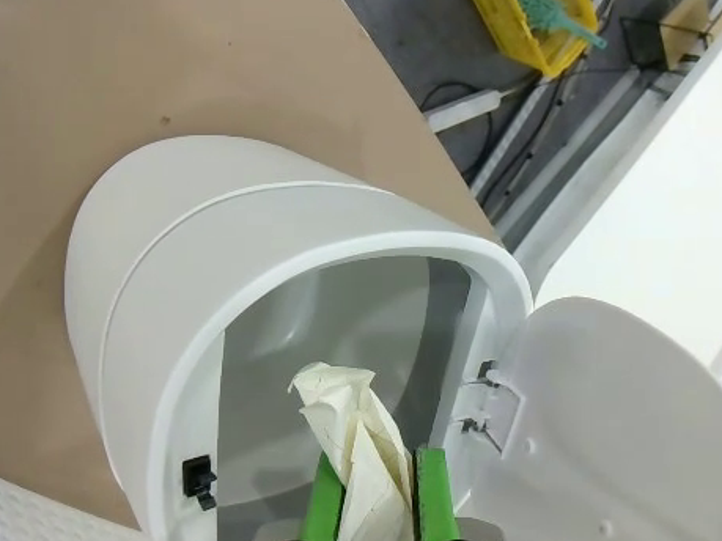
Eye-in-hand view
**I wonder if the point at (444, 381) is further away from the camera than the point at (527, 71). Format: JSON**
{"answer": false}

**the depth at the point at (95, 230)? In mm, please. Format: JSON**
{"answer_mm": 189}

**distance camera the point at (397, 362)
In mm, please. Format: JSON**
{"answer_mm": 243}

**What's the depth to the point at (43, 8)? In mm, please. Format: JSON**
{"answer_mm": 177}

